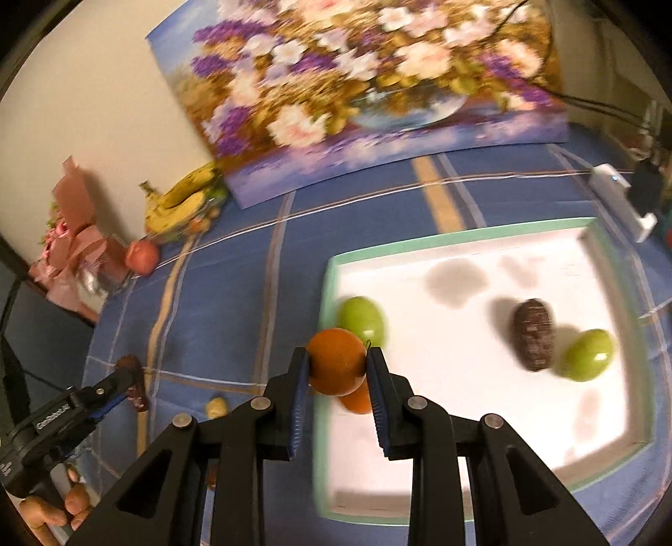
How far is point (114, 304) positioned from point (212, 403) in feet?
1.696

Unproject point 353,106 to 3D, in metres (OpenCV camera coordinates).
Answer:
(0.026, -0.245, 0.286)

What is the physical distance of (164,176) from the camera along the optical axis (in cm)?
43.3

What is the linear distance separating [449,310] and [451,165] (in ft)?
0.704

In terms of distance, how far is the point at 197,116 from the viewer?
0.291m

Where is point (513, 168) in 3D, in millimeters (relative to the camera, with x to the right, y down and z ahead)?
(242, -161, 258)

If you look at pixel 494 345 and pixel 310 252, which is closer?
pixel 494 345

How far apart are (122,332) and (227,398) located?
0.367 m

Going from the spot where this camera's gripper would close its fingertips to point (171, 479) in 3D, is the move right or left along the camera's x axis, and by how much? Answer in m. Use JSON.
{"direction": "left", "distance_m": 0.042}

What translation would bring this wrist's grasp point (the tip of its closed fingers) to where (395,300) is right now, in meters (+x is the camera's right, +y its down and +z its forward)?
(0.055, -0.025, 0.103)

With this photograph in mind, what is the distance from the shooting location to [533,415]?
0.137 meters

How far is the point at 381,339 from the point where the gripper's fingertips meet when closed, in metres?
0.079

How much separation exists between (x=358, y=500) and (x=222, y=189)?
520mm

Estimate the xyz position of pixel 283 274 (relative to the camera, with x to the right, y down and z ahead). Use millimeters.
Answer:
(-61, -16, 301)

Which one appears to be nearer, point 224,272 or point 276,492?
point 276,492

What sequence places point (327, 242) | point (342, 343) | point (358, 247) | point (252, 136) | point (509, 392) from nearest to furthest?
1. point (342, 343)
2. point (509, 392)
3. point (358, 247)
4. point (327, 242)
5. point (252, 136)

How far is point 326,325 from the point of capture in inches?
8.50

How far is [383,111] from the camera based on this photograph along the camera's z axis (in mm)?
286

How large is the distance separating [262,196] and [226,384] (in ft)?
0.981

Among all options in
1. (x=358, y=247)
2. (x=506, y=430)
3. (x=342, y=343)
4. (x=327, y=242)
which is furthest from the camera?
(x=327, y=242)

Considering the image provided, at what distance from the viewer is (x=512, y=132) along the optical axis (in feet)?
0.869

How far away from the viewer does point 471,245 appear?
217 mm

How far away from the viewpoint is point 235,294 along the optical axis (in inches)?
12.45

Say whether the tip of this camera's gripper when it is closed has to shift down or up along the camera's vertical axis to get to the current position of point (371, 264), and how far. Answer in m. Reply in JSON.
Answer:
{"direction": "up", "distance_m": 0.060}

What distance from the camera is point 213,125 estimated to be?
0.306m

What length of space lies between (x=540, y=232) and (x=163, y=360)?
49.9 centimetres

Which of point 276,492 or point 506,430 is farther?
point 276,492
